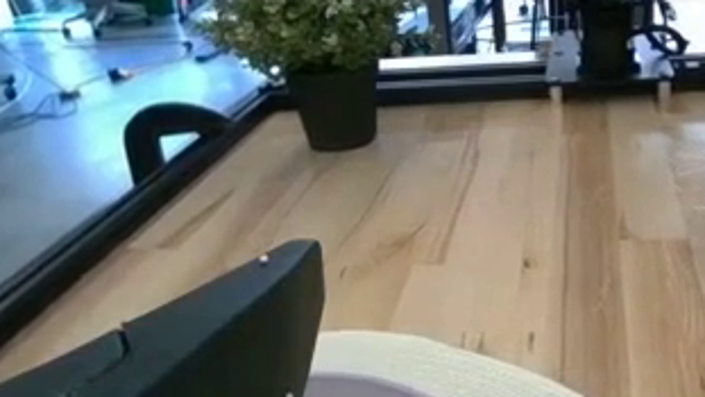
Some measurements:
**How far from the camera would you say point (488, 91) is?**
The camera is 29.3 inches from point (488, 91).

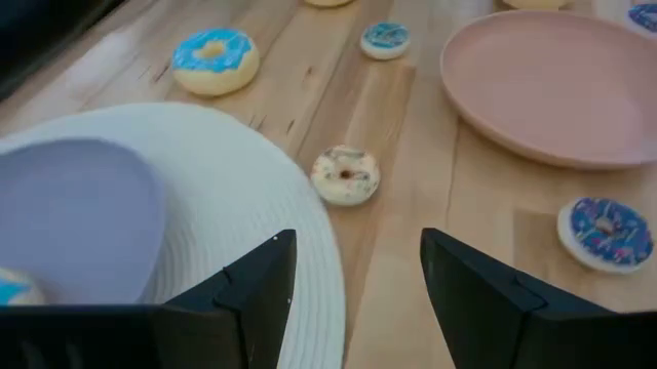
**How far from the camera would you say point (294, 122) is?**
The camera is 11.3 inches from point (294, 122).

